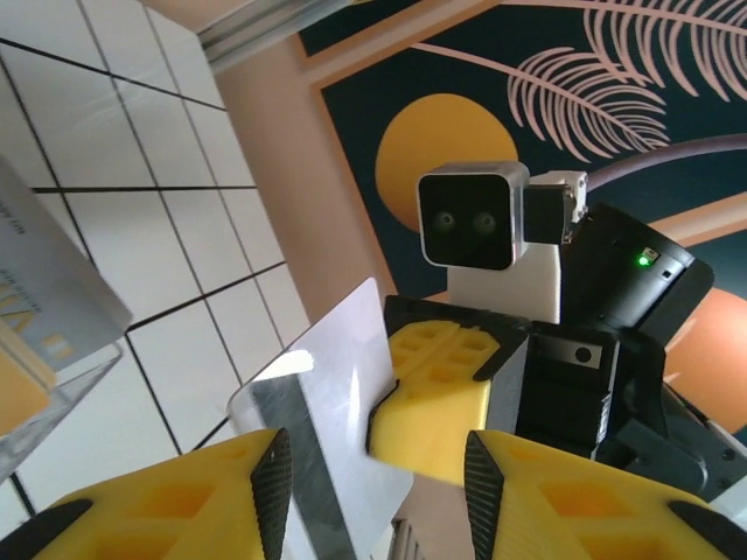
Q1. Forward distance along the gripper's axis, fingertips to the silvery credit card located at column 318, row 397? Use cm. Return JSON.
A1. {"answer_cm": 2.0}

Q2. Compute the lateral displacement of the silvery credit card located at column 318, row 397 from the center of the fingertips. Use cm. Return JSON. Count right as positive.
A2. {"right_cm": -1.5}

